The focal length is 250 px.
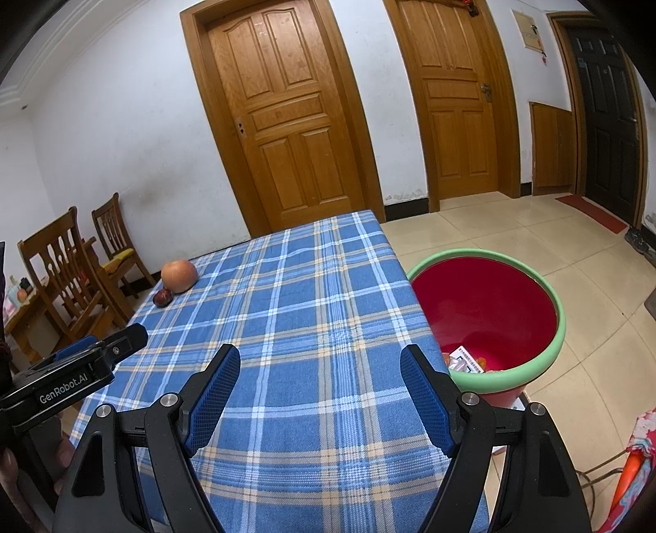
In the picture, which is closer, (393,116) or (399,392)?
(399,392)

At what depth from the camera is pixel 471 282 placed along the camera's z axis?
0.372 m

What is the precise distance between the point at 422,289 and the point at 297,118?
5.465ft

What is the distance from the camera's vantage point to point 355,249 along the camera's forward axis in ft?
1.361

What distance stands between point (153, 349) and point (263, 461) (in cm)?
27.9

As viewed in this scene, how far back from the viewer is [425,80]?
1327mm

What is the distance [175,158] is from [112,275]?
0.926m

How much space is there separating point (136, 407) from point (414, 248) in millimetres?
1460

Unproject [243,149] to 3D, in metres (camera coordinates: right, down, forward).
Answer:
(-0.581, -0.970, 1.626)

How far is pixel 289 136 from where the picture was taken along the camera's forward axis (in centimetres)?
160.0

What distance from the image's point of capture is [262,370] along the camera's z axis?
0.258m

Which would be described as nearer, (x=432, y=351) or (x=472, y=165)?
(x=432, y=351)

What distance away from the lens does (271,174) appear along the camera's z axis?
69.25 inches

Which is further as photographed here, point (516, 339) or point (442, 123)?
point (442, 123)

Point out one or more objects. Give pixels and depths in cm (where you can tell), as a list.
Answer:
- apple (179, 276): 43.8 cm
- colourful cloth (643, 436)

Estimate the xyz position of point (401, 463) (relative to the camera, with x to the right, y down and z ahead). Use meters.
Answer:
(0.059, 0.137, 0.147)

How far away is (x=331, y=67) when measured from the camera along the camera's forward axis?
129.5 cm

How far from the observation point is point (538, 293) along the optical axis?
10.44 inches
